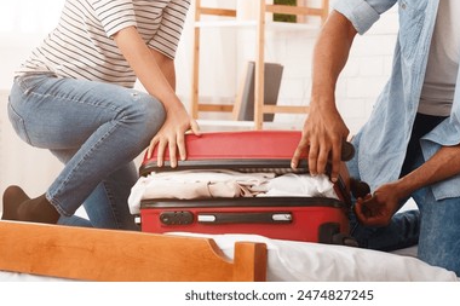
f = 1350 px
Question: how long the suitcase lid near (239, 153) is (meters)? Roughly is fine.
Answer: 0.6 meters

